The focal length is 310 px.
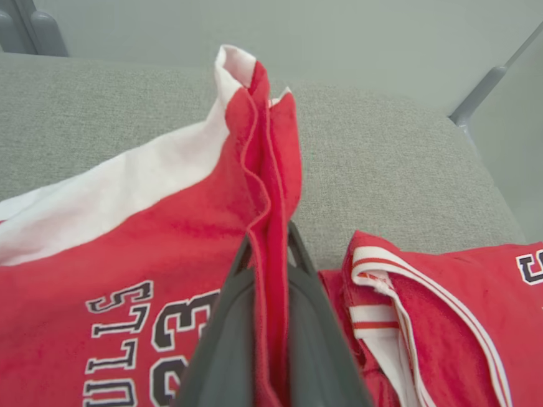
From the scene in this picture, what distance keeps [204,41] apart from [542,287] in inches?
23.29

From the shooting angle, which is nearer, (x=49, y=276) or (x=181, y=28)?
(x=49, y=276)

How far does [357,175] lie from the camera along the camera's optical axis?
0.821 feet

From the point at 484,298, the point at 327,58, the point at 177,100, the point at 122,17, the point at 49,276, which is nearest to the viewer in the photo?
the point at 49,276

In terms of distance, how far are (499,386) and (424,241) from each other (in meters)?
0.10

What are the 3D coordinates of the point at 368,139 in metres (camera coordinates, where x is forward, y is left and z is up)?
(0.281, -0.088, 0.058)

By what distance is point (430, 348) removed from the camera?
15.1 centimetres

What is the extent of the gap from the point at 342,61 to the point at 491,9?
292 millimetres

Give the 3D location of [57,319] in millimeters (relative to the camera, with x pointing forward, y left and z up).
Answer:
(145, 106, -58)

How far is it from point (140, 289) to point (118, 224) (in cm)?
4.2

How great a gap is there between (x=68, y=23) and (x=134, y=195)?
0.52 meters

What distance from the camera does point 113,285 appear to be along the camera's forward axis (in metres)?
0.16

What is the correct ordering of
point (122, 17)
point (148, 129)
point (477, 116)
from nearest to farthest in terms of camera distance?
1. point (148, 129)
2. point (122, 17)
3. point (477, 116)

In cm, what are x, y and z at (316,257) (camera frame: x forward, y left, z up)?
(20.1, -2.9, -3.5)

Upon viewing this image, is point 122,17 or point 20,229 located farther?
point 122,17

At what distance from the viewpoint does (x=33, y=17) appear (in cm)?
47.9

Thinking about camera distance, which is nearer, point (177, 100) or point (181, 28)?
point (177, 100)

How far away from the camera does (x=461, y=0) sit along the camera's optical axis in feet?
1.85

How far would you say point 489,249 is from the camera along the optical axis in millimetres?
225

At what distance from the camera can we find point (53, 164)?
19.3 centimetres

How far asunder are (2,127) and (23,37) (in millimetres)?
453

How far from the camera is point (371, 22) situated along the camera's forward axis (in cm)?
57.9

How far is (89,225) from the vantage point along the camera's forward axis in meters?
0.17
